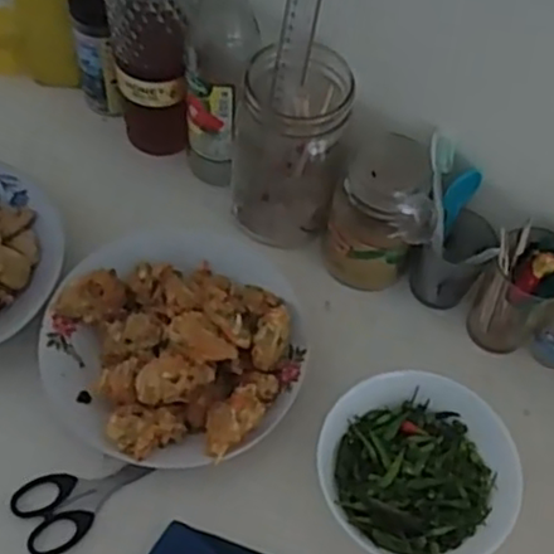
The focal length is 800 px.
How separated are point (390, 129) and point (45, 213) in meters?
0.294

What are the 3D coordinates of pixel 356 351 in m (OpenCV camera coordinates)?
(0.066, 0.062, 0.662)

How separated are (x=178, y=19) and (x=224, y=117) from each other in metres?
0.087

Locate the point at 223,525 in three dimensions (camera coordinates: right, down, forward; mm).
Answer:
(-39, 179, 568)

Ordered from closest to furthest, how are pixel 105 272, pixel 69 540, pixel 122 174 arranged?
pixel 69 540 < pixel 105 272 < pixel 122 174

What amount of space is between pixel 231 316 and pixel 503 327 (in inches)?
8.92

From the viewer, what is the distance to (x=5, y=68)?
2.586 feet

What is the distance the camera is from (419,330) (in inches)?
27.40

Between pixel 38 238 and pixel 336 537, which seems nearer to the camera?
pixel 336 537

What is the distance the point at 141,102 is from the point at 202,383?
264 mm

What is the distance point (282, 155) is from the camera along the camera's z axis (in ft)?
2.175

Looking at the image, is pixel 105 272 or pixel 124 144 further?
pixel 124 144

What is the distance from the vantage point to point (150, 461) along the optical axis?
0.569 metres

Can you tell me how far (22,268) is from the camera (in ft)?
2.104

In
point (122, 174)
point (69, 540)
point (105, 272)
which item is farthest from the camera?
point (122, 174)

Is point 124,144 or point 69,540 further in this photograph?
point 124,144

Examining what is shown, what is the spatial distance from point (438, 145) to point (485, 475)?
25.1 centimetres

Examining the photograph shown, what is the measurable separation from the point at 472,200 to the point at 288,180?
15.1cm

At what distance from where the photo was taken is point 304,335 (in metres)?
0.651

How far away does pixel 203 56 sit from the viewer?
0.634 metres

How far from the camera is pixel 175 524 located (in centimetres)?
56.8

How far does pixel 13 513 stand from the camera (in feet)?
1.885

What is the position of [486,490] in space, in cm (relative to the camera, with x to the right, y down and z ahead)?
(15.5, 15.8, 58.9)
